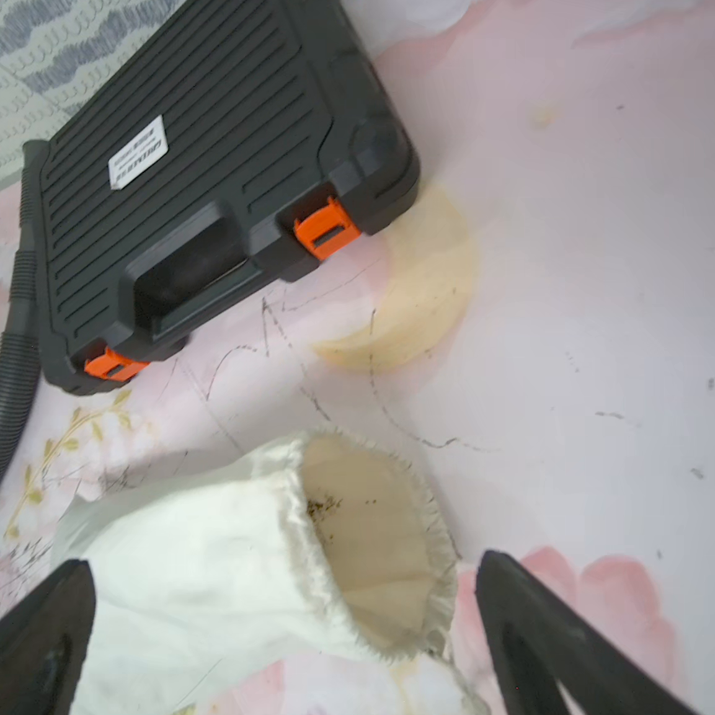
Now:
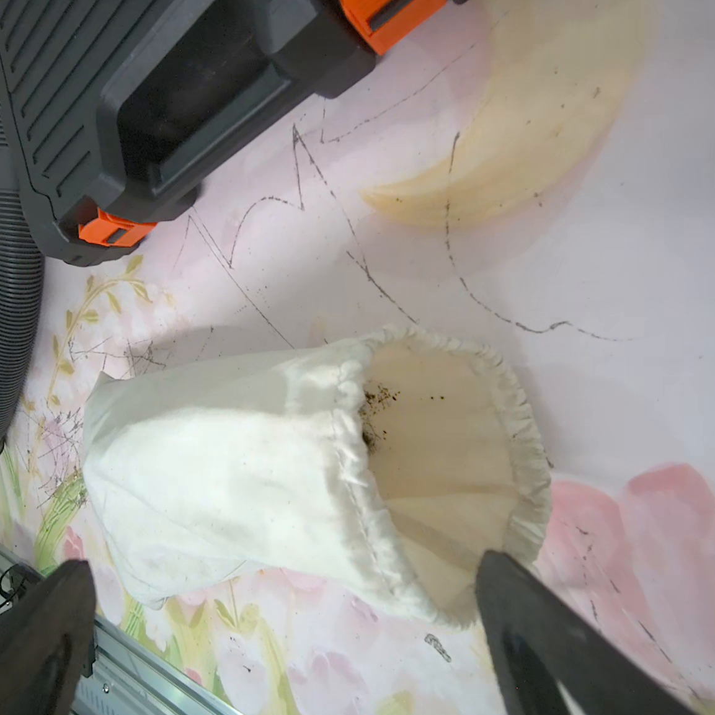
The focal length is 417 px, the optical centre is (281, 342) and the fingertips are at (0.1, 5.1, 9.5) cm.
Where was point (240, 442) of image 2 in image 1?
[215, 511]
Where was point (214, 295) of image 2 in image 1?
[191, 423]
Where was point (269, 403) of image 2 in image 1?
[239, 475]
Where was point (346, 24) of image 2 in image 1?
[298, 243]
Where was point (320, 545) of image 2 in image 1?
[272, 579]
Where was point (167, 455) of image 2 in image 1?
[148, 540]
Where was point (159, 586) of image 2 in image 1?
out of view
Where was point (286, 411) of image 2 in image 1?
[252, 476]
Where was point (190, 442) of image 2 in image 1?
[171, 522]
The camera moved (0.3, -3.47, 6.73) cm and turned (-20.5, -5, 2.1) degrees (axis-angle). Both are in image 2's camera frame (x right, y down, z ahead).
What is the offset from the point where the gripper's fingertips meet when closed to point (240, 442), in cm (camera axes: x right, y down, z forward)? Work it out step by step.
Same point in image 1: (215, 511)
Lens distortion: small, but non-square pixels can throw off triangulation
Depth ≈ 15.6 cm
Right of the camera ≈ -1.5 cm
Down from the camera ≈ 3.5 cm
Offset = (right, down, depth) - fingertips = (-1.5, 3.5, 15.6) - (0.1, 5.1, 9.5) = (-1.6, -1.6, 6.1) cm
Would the fingertips close on that exact spot? no
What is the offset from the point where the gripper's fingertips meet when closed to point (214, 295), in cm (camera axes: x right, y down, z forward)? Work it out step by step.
Same point in image 1: (191, 423)
Lens distortion: small, but non-square pixels can throw off triangulation
Depth ≈ 32.7 cm
Right of the camera ≈ -5.2 cm
Down from the camera ≈ -3.5 cm
Offset = (right, down, depth) - fingertips = (-5.2, -3.5, 32.7) - (0.1, 5.1, 9.5) = (-5.3, -8.6, 23.2) cm
Would the fingertips close on that exact spot? no
